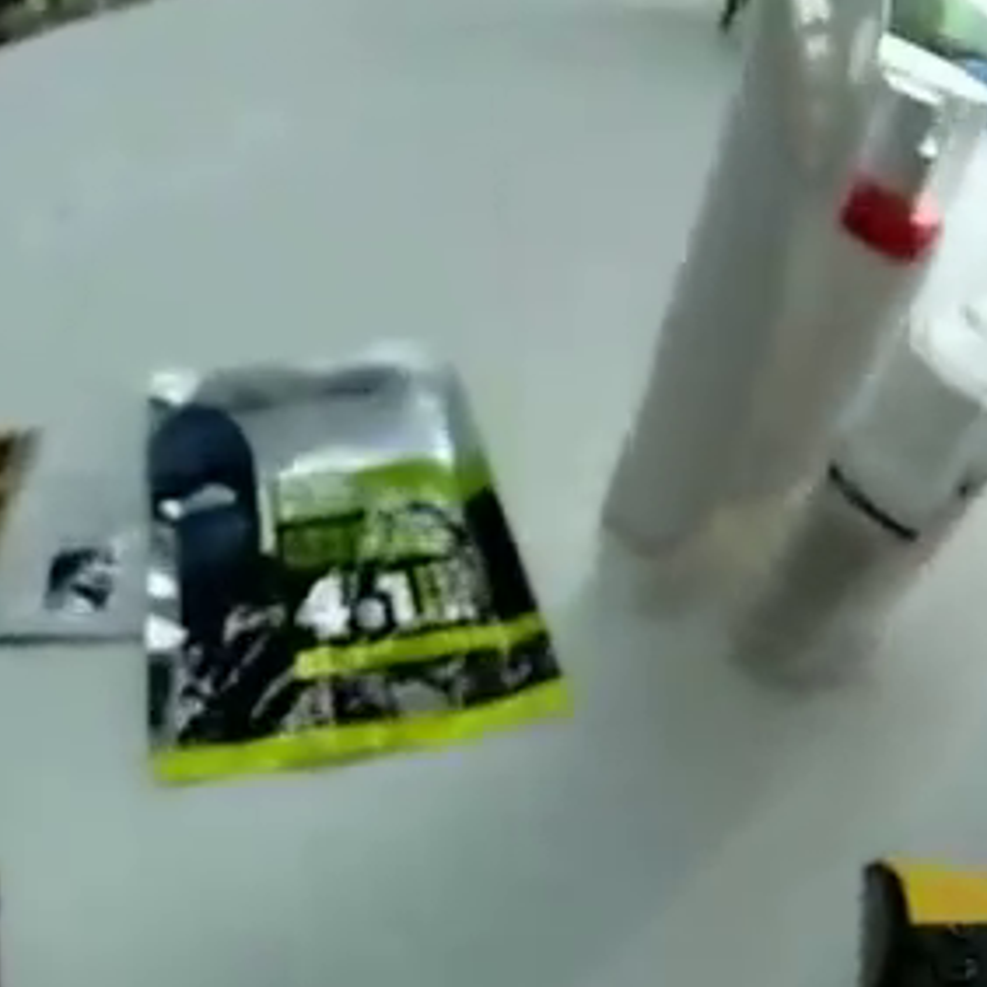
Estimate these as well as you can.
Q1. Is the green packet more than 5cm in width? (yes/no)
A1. yes

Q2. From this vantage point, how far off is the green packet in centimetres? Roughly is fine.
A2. around 23cm

